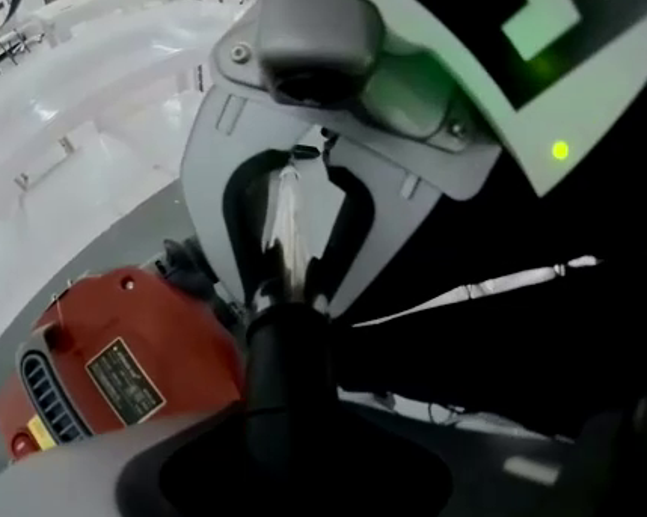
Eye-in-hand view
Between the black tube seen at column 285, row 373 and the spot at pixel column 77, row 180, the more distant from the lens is the spot at pixel column 77, row 180.
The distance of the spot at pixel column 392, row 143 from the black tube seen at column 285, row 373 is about 0.097 meters.
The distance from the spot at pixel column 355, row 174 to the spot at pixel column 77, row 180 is 1.167 meters.
